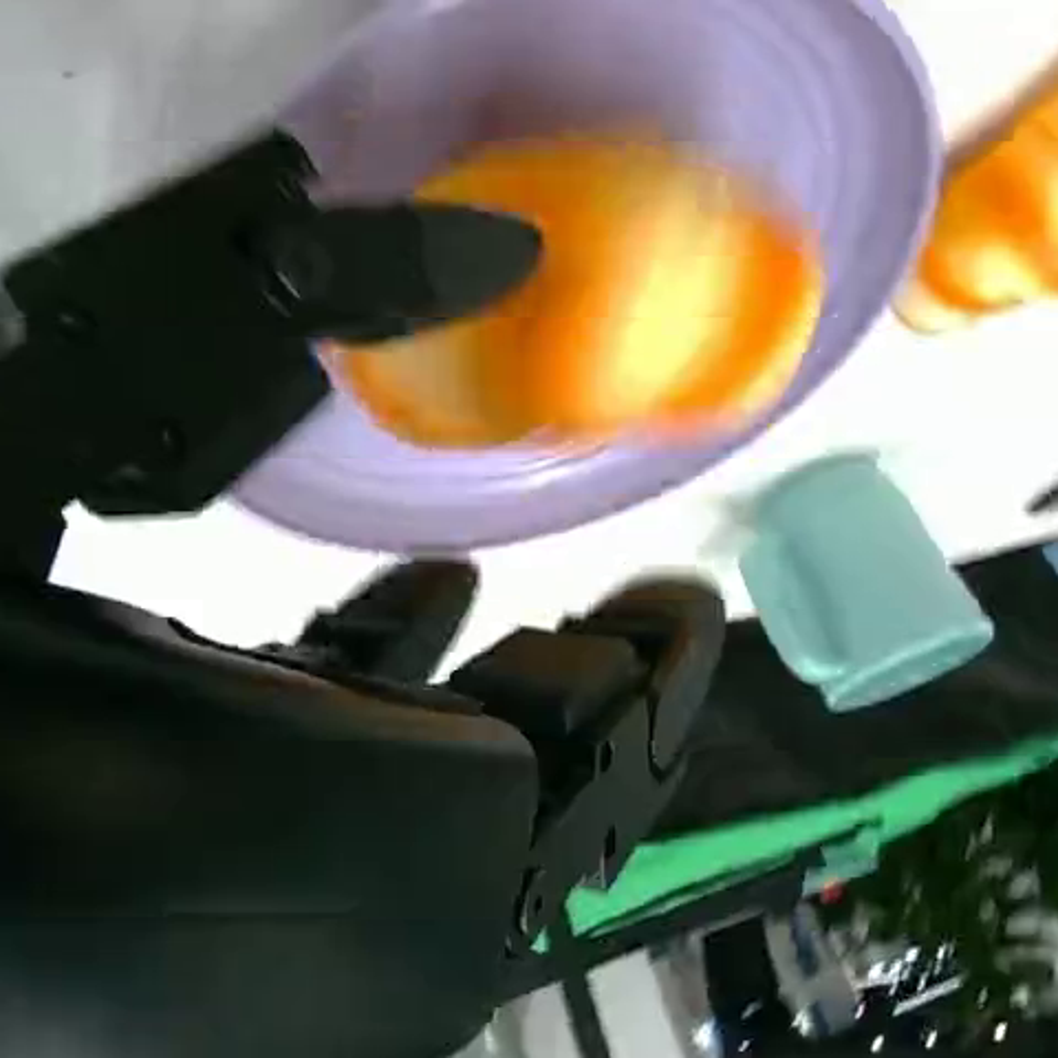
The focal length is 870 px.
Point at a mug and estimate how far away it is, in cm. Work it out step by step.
Pixel: (867, 611)
Edge pixels: (769, 640), (926, 534)
Apparent size = √((926 - 769)² + (640 - 534)²) = 189 px
Real size ≈ 8.4 cm
Distance = focal length · real size / apparent size = 870 · 8.4 / 189 = 38.7 cm
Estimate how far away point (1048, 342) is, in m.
0.37
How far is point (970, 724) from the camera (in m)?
0.85
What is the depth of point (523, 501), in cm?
29.8
